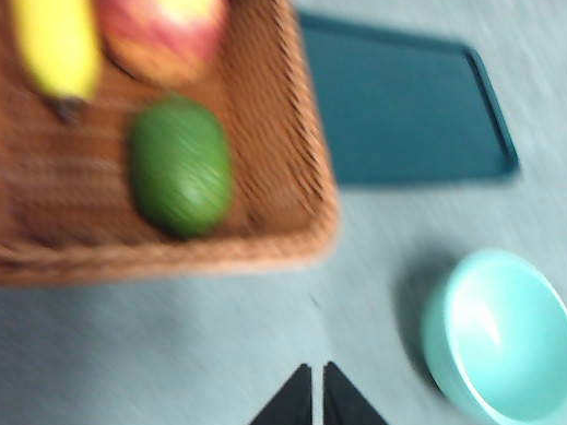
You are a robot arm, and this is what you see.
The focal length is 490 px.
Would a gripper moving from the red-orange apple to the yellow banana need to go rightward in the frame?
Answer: no
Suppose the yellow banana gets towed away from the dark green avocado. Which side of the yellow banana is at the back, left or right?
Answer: right
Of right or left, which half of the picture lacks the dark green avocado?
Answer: right
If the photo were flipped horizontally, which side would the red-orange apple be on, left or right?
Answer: right
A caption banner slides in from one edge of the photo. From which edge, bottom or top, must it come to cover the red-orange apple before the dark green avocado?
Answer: top
